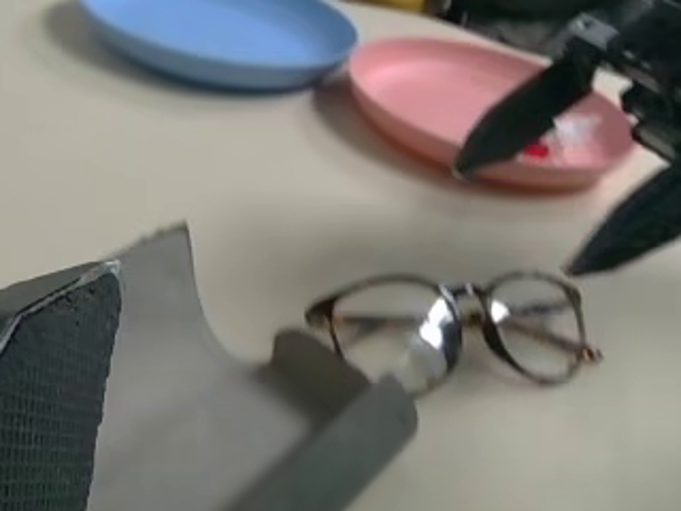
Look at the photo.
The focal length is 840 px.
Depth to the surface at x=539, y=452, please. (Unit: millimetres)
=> 304
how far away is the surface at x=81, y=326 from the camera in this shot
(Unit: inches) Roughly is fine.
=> 4
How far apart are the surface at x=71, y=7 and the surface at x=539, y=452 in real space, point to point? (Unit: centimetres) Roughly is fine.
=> 46
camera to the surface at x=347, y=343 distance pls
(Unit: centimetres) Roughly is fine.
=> 33
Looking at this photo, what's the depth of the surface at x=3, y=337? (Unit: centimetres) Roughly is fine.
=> 7
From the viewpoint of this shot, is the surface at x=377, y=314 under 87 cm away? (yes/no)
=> yes
